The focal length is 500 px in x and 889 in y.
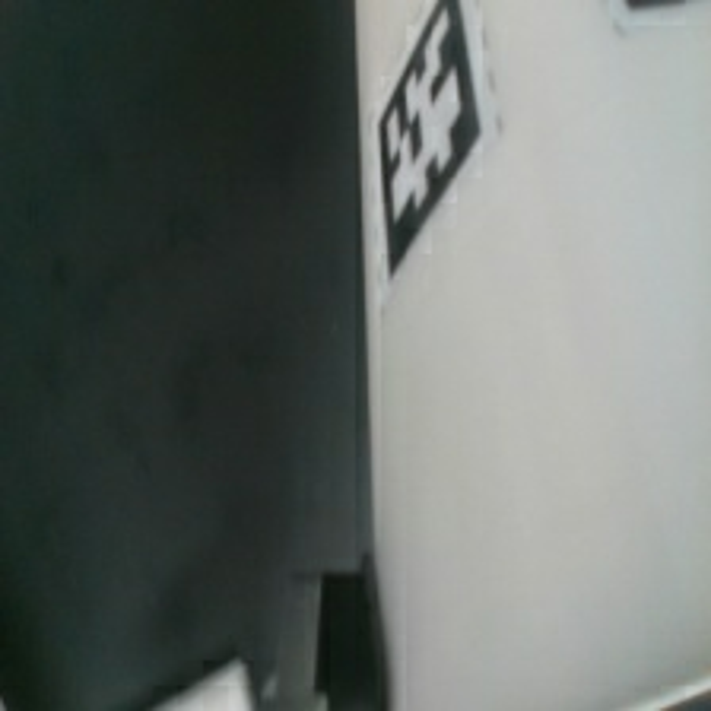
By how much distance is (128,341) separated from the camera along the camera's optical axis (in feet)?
0.684

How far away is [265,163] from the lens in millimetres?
208

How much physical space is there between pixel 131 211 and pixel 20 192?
0.041m

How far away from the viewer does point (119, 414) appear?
212 mm

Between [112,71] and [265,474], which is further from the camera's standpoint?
[265,474]

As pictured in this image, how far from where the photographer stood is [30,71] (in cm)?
19.1

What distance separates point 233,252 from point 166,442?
0.055 meters

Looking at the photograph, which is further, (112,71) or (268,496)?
(268,496)

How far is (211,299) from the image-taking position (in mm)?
212

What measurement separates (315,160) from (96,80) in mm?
86

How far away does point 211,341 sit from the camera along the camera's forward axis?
0.701 feet

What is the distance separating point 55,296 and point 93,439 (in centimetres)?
3.6

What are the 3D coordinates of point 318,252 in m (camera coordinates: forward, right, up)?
(0.215, -0.018, 0.024)

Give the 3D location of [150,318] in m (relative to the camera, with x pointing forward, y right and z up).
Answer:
(0.209, -0.087, 0.007)

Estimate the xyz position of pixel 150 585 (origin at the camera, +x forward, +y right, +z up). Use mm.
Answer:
(223, -93, -59)

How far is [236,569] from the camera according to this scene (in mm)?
228

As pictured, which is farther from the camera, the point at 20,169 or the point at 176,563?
the point at 176,563

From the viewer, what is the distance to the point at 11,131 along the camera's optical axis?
0.633ft

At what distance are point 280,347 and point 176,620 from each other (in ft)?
0.278

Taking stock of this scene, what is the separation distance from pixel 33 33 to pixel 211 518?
12.8cm

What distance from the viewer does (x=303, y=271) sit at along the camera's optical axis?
0.707ft
